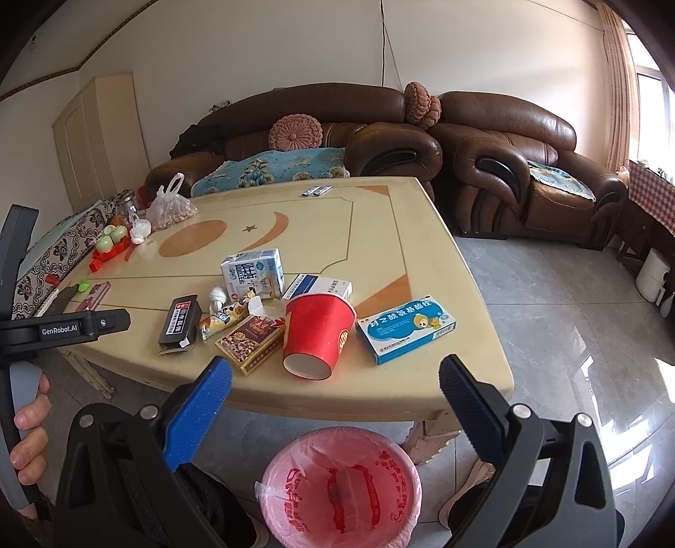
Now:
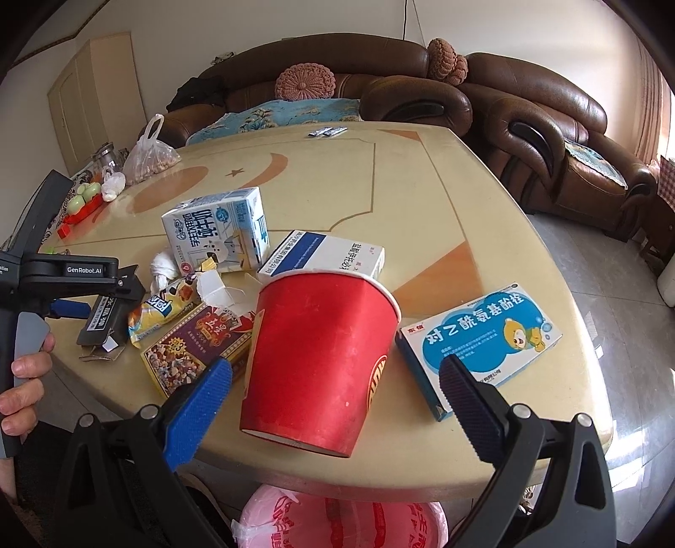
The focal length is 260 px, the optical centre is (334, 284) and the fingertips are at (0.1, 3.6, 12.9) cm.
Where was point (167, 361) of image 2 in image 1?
[234, 344]
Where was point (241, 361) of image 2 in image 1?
[276, 341]
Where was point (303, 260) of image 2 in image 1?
[306, 290]
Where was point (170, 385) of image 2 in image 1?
[239, 354]
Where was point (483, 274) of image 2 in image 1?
[414, 293]
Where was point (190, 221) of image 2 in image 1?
[239, 268]
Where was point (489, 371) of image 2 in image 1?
[402, 338]
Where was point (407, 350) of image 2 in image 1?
[360, 330]
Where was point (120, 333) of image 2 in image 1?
[192, 335]
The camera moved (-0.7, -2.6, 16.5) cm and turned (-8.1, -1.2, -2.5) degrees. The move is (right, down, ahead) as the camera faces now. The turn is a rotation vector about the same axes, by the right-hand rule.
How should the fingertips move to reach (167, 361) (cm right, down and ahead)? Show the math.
Same point in image 1: (234, 344)
Lens distortion: too large to triangulate
Depth by eye ≈ 14.1 cm
Right of the camera ≈ -11.0 cm
Down from the camera ≈ 5.1 cm
Offset = (right, down, depth) - fingertips = (-11.0, 5.1, 14.1) - (0.1, 3.6, 12.9) = (-11.1, 1.5, 1.2) cm
Would the fingertips close on that exact spot? no
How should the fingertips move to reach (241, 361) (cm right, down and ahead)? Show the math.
Same point in image 1: (276, 341)
Lens distortion: small
Corrected for the turn = (276, 341) rotated by (8.1, 1.2, 2.5) degrees = (281, 301)
Disparity in y = 301 - 361 = -60 px
Pixels from centre = 301 - 284 = 17 px
Depth = (focal length * move down - pixels from centre * move ahead) / disparity = (260 * (-2.6) - 17 * 16.5) / (-60) = (-676 - 280.5) / (-60) = -956.5 / (-60) = 15.9 cm
Right of the camera ≈ -6.2 cm
Down from the camera ≈ 5.1 cm
Offset = (right, down, depth) - fingertips = (-6.2, 5.1, 15.9) - (0.1, 3.6, 12.9) = (-6.3, 1.5, 3.0) cm
Would the fingertips close on that exact spot? no
